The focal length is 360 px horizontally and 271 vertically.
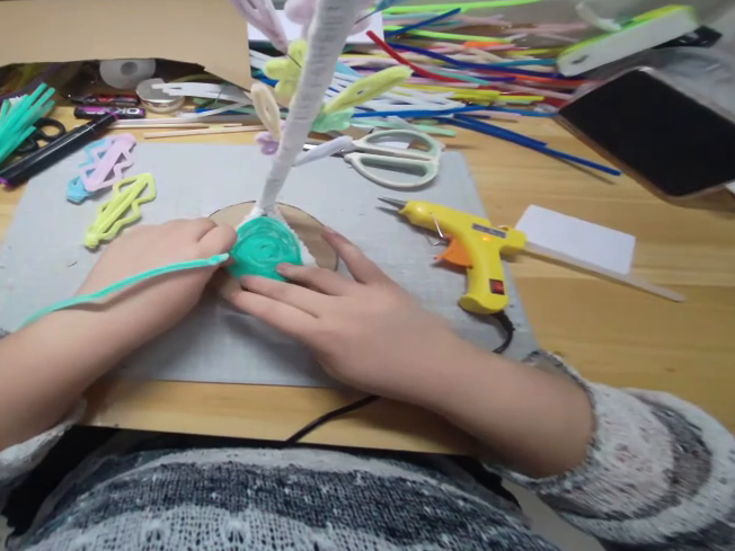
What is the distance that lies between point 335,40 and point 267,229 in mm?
194

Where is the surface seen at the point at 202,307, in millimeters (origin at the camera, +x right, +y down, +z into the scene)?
(-123, 37, 269)

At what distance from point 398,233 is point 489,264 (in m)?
0.074

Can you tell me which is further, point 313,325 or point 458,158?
point 458,158

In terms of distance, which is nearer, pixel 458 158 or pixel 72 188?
pixel 72 188

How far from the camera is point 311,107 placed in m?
0.173

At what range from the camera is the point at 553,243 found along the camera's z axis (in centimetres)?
41.0

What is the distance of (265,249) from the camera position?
0.288 meters

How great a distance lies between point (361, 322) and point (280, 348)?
3.38 inches

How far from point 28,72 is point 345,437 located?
562 millimetres

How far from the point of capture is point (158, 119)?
316mm

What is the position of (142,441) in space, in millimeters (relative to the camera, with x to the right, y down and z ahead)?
(-183, 189, 290)

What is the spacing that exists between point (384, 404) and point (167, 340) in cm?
16.3

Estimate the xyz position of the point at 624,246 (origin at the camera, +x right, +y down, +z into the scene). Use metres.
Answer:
(0.211, -0.041, 0.433)

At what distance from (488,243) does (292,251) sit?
16.5 cm

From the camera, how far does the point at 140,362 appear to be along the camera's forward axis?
9.71 inches

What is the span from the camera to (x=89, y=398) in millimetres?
227

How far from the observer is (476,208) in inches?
15.61

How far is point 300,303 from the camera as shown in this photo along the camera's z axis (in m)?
0.238

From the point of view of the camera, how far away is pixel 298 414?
27.9cm
